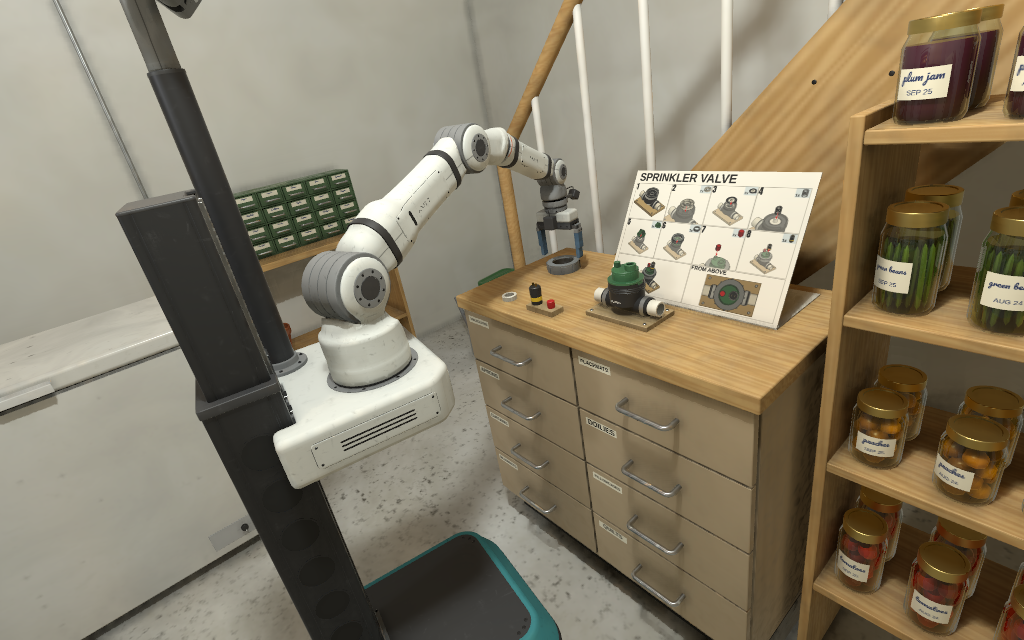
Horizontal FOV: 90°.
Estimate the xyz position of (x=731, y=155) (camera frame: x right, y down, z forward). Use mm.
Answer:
(514, -385, 1199)

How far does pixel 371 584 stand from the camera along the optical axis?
1.28 meters

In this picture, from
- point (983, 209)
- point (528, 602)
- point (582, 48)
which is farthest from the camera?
point (983, 209)

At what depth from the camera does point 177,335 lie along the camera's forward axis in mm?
702

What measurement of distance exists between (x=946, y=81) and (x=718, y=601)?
1.01m

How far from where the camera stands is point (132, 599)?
5.296 feet

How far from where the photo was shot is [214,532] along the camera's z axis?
1.73m

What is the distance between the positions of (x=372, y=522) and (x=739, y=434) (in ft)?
4.68

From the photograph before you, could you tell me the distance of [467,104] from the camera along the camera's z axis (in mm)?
3077

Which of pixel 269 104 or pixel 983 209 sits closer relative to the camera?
pixel 983 209

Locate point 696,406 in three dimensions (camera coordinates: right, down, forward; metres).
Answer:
(0.333, 0.156, 0.924)

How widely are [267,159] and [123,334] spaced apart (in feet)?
3.99

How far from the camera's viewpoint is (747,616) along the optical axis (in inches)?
41.04

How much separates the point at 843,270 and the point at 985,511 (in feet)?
1.43

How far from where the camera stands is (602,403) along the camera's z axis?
113.1 centimetres

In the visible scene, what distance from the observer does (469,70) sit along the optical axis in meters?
3.04

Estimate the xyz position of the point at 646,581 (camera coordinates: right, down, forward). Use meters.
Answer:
(0.334, 0.650, 1.274)

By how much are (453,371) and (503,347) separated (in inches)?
57.02

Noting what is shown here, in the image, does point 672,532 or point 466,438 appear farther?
point 466,438

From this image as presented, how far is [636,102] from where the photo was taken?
2.36 m

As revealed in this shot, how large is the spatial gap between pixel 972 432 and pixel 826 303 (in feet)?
1.11

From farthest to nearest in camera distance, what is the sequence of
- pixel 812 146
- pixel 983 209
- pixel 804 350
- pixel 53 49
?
1. pixel 53 49
2. pixel 983 209
3. pixel 812 146
4. pixel 804 350

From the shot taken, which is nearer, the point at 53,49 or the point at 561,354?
the point at 561,354
